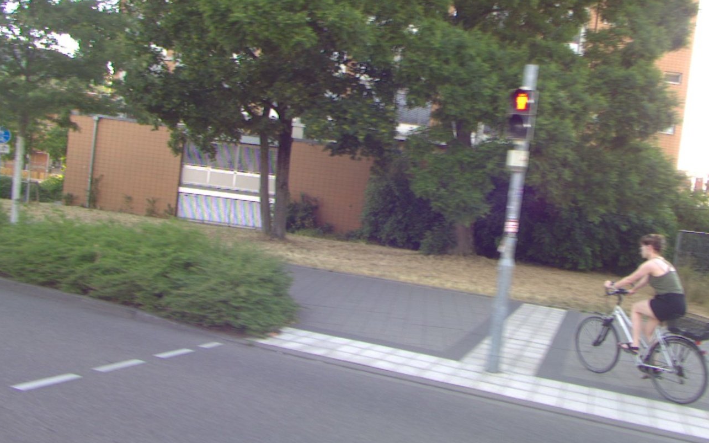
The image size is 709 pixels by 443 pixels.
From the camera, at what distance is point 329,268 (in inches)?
553

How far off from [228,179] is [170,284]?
23041 millimetres

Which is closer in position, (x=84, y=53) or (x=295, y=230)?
(x=84, y=53)

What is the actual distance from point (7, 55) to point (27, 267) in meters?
3.34

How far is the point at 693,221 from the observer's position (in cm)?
2170

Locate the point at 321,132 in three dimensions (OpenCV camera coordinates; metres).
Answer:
(-0.72, -1.95, 12.76)

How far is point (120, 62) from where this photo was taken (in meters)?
9.83

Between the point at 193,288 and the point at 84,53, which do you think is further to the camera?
the point at 84,53

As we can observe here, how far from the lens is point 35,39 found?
912 cm

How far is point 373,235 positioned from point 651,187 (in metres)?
13.9

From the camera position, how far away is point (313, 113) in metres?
12.7

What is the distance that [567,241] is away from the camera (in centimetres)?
1967

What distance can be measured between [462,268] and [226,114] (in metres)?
8.28

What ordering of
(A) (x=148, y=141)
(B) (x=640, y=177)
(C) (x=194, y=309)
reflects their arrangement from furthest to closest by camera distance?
(A) (x=148, y=141) → (B) (x=640, y=177) → (C) (x=194, y=309)

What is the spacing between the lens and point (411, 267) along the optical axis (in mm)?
15377

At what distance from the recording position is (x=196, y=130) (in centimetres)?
1733

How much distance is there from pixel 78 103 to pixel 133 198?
22.5 metres

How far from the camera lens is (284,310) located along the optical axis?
787 cm

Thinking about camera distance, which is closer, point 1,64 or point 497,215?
point 1,64

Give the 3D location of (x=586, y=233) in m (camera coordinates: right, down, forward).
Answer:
(8.82, 0.43, 19.81)

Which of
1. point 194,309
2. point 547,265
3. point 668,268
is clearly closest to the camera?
point 668,268

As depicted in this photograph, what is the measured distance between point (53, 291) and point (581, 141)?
12.3 metres

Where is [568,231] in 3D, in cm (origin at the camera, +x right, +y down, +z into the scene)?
(812, 34, 1984)
